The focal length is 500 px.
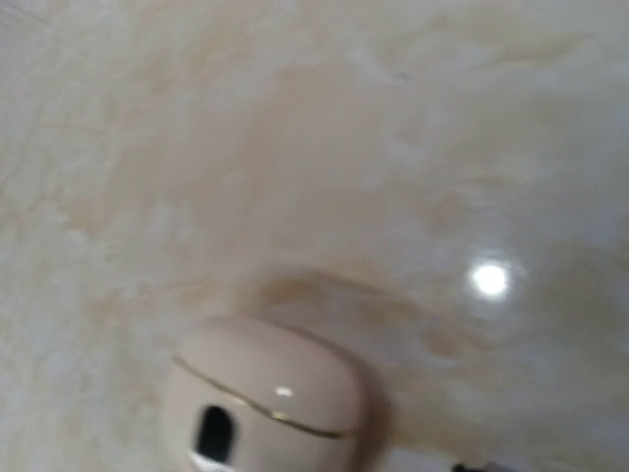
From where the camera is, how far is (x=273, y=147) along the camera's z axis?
148 mm

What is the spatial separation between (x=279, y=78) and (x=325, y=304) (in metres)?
0.073

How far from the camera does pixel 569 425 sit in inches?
3.52

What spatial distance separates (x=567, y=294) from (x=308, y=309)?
0.064 metres

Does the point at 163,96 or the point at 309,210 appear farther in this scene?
the point at 163,96

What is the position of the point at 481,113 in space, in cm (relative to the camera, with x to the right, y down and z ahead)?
(4.0, -2.9, 11.3)

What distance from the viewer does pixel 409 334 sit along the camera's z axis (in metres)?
0.113

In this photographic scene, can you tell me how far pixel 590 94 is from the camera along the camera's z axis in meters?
0.098

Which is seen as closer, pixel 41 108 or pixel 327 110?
pixel 327 110

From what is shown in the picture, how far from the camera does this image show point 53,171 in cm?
23.1

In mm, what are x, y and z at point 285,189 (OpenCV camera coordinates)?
(-7, -13, 143)

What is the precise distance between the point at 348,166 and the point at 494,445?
0.077 m

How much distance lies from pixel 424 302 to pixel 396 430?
0.030 meters

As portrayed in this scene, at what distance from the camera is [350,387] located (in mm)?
107

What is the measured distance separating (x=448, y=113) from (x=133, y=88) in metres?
0.142

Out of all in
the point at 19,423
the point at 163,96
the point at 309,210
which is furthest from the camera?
the point at 19,423

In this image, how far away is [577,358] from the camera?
91 mm

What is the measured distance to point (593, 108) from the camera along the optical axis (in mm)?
98

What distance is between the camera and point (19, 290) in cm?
23.2

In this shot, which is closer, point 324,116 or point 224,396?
point 224,396

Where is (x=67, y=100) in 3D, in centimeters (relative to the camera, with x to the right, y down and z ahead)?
(-12.5, -7.0, 23.9)

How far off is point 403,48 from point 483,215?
5.2cm

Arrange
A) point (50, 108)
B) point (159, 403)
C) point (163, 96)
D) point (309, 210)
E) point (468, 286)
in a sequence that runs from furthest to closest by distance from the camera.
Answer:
1. point (50, 108)
2. point (163, 96)
3. point (159, 403)
4. point (309, 210)
5. point (468, 286)
